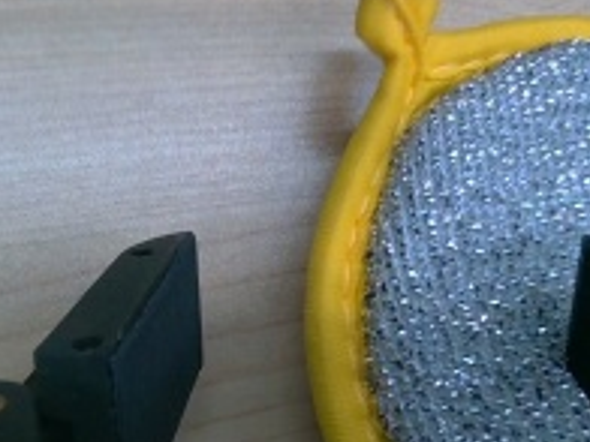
Find the distance between pixel [573, 329] and the camera.
About 9.1 cm

Which is nearest the camera out of pixel [58, 16] and pixel [453, 217]?
Pixel [453, 217]

Give the depth of pixel [161, 308] relative to the camera.
About 8.3 cm

Is pixel [480, 7] less than 6 cm out from the lens?
No

So how far away from us is pixel [236, 97] in this picture?
About 13.6 cm

Range to pixel [561, 142]?
About 12.0 cm

In three-dimensional space, how far apart are pixel [573, 329] and pixel [453, 217]?
About 2.3 cm

